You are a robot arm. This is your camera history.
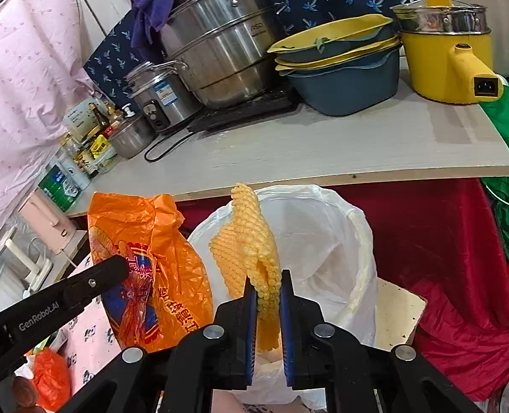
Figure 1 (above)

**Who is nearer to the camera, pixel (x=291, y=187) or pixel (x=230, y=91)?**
pixel (x=291, y=187)

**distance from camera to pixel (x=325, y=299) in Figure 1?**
463 millimetres

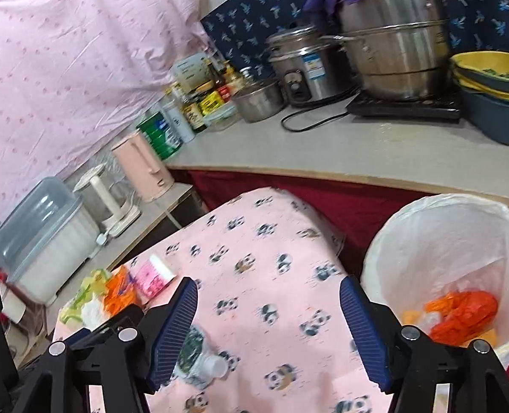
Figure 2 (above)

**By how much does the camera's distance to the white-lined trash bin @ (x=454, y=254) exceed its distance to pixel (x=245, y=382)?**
88 millimetres

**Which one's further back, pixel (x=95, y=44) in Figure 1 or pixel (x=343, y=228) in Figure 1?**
pixel (x=95, y=44) in Figure 1

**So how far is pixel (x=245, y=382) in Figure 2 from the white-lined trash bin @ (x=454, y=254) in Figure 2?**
384 millimetres

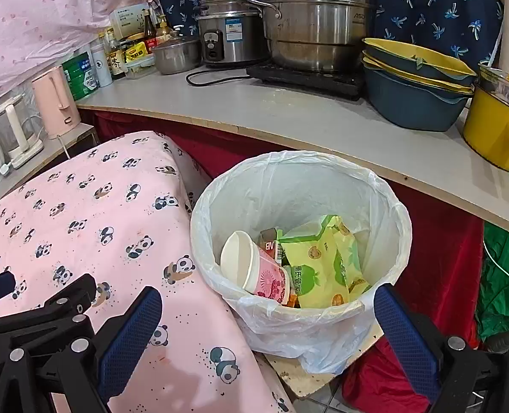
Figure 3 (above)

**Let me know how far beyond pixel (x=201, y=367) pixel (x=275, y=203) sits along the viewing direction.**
233 millimetres

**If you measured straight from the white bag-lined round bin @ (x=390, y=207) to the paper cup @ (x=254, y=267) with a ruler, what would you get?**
182 millimetres

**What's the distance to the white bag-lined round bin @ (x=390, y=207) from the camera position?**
297 millimetres

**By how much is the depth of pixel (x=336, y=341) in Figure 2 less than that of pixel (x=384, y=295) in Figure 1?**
173 millimetres

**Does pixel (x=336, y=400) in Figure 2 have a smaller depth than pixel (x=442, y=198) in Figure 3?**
yes

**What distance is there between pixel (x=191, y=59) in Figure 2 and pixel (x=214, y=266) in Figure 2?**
1126 millimetres

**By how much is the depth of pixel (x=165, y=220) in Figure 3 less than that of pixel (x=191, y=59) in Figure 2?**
839 millimetres

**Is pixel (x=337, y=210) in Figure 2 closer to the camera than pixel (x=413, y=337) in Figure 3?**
no

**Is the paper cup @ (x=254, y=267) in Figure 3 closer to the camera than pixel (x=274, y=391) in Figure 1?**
no

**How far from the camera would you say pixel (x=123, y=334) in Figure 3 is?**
70 millimetres

